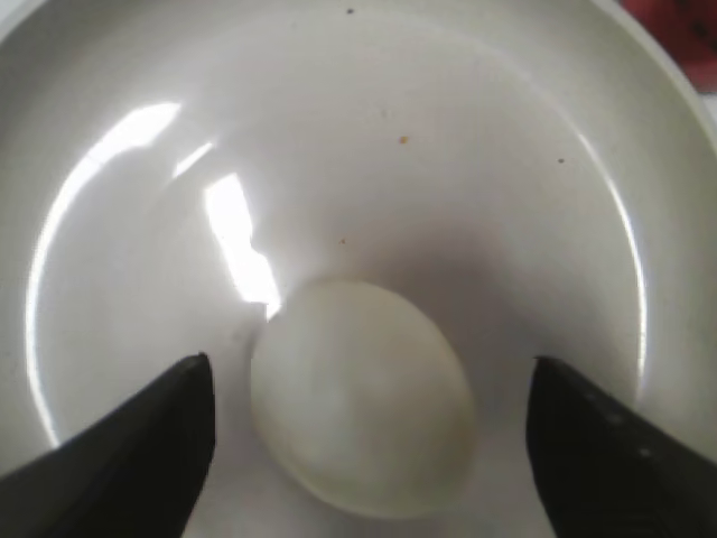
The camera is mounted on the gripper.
What depth does the camera see pixel (646, 471) at? Round it.
Answer:
3 inches
What depth does the camera see pixel (630, 498) at?
A. 2 inches
B. 3 inches
Answer:
B. 3 inches
What depth does the camera see pixel (583, 497) at?
A. 4 inches
B. 7 inches
Answer:
A. 4 inches
What depth does the camera see pixel (538, 389) at?
A. 2 inches
B. 4 inches
Answer:
B. 4 inches
What depth does the camera see pixel (94, 498) at?
A. 3 inches
B. 6 inches
Answer:
A. 3 inches
